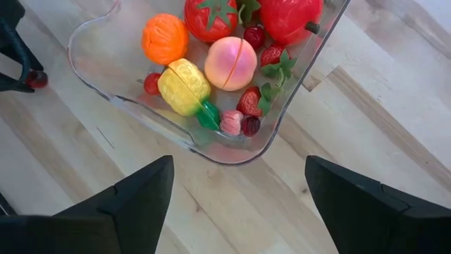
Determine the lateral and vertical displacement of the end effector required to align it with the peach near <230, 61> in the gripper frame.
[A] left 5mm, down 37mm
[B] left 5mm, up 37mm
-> B
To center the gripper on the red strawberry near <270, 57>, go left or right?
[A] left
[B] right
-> B
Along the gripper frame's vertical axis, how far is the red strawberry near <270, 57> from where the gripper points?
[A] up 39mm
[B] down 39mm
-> A
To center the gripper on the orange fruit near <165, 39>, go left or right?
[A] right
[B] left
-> B
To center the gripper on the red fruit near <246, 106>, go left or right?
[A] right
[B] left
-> A
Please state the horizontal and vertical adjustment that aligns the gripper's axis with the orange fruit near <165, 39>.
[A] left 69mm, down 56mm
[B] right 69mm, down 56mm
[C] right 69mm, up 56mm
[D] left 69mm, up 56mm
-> D
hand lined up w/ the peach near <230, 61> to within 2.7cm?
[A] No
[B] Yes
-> A
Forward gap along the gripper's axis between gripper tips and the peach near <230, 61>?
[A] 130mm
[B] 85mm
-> A
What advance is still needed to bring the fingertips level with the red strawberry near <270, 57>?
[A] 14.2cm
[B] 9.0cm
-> A
